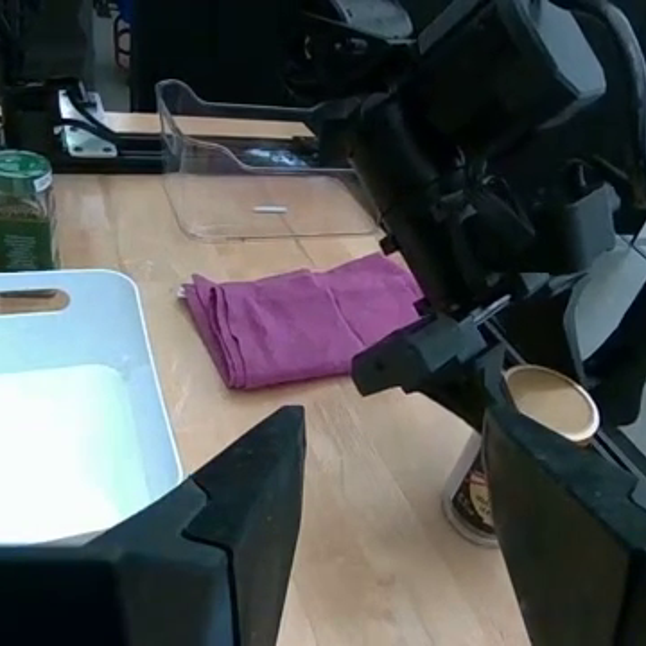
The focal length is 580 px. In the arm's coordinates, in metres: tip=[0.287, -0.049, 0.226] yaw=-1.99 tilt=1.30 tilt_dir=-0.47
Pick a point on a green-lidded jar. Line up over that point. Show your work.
Green-lidded jar: at (17, 169)
Spot straight below the gripper: below the picture
Gap right in the picture ≈ -0.223 m
Gap up in the picture ≈ 0.322 m
Picture right, in the arm's axes = (cos(yaw), sin(yaw)) = (cos(-1.99), sin(-1.99)) = (-0.407, -0.913)
Picture up, in the arm's axes = (-sin(yaw), cos(yaw)) = (0.913, -0.407)
Move = gap right × picture right + gap up × picture up = -0.223 × (-0.407, -0.913) + 0.322 × (0.913, -0.407) = (0.385, 0.073) m
Goal = tip + move = (0.287, -0.049) + (0.385, 0.073) = (0.672, 0.024) m
Length of the move = √(0.385² + 0.073²) = 0.392 m
Lined up already (within 0.02 m)? 0.392 ≥ 0.02, so no
